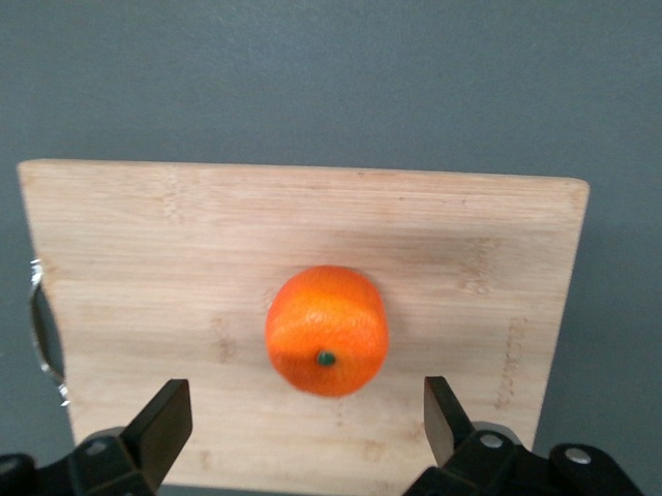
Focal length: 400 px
To center the orange on the tool axis, the gripper moves 0 inches right and 1 inch up.
The gap between the jaw tips and the board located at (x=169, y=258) is about 5 inches.
